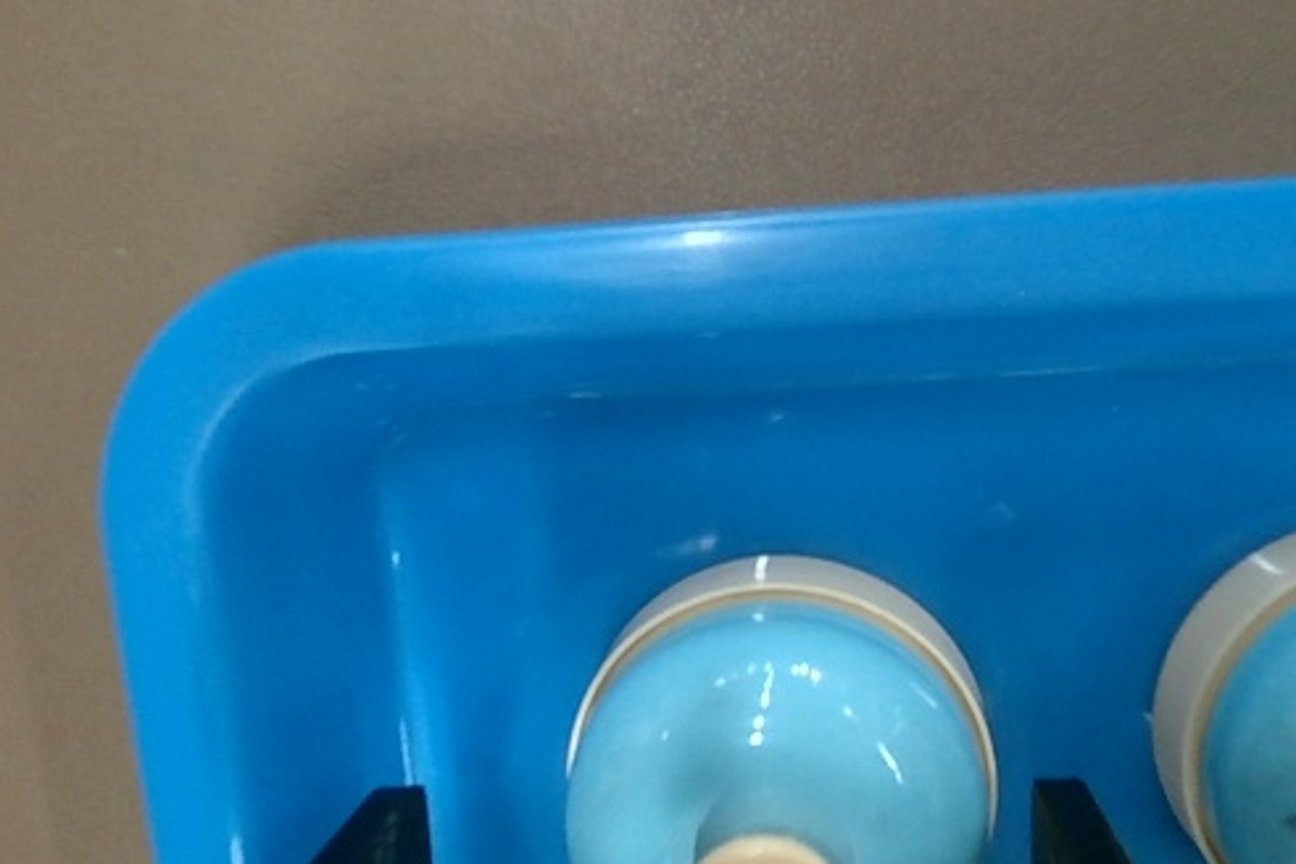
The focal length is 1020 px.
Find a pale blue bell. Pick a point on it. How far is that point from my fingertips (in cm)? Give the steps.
Where the fingertips would meet: pixel (731, 799), depth ≈ 16.4 cm
Pale blue bell: pixel (781, 788), depth ≈ 12.3 cm
Forward = object depth - fingertip depth = 12.3 - 16.4 = -4.1 cm
Right of the fingertips ≈ 0.9 cm
Down from the fingertips ≈ -1.6 cm
Straight-line distance = √(forward² + right² + down²) = √((-4.1)² + 0.9² + (-1.6)²) = 4.5 cm
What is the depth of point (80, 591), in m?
0.168
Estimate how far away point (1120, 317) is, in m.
0.129
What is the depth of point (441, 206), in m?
0.155
